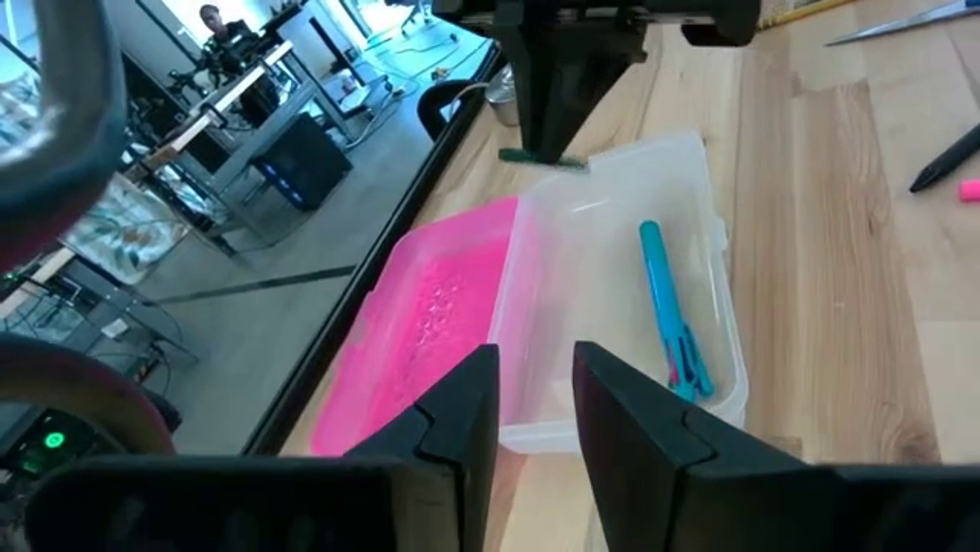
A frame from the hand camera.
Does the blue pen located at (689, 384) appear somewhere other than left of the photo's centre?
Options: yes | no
yes
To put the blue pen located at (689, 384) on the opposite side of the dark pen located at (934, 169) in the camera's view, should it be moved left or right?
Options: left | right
right
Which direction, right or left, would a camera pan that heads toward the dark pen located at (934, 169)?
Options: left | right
right
